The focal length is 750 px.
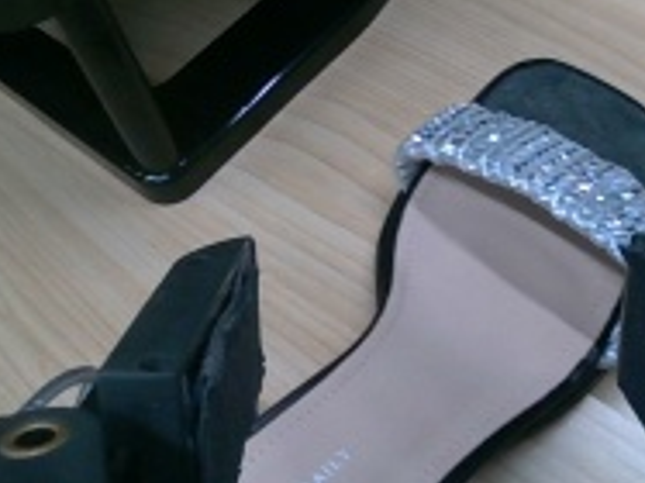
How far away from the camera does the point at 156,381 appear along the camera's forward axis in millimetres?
72

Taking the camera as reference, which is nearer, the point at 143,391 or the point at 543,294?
the point at 143,391

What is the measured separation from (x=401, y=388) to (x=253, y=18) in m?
0.180

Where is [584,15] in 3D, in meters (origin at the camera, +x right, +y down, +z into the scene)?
(0.108, -0.093, 0.299)

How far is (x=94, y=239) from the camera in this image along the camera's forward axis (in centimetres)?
28.0

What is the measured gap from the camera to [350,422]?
0.625 feet

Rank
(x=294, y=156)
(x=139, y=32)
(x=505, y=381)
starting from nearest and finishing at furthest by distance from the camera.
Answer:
(x=505, y=381)
(x=294, y=156)
(x=139, y=32)

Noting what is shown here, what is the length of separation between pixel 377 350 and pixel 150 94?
11.4 centimetres

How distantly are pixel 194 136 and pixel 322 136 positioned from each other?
0.156 ft

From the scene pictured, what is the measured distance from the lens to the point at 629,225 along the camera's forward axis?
7.79 inches

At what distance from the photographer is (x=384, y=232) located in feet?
0.822

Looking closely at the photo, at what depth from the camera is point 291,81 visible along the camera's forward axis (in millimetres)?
296

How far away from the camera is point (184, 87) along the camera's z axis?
0.298 meters

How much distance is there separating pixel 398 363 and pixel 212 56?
0.160 m

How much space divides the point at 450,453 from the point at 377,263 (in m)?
0.077

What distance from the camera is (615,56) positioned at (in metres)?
0.285

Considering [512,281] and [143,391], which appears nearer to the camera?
[143,391]

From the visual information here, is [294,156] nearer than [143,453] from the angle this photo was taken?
No

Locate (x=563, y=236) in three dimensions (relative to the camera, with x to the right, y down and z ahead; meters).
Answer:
(0.076, -0.002, 0.231)

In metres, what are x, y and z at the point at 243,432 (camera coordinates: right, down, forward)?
(-0.009, 0.023, 0.093)

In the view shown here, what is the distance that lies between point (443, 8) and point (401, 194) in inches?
4.00

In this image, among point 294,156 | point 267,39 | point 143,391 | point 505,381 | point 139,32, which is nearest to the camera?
point 143,391

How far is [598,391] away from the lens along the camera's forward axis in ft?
0.727
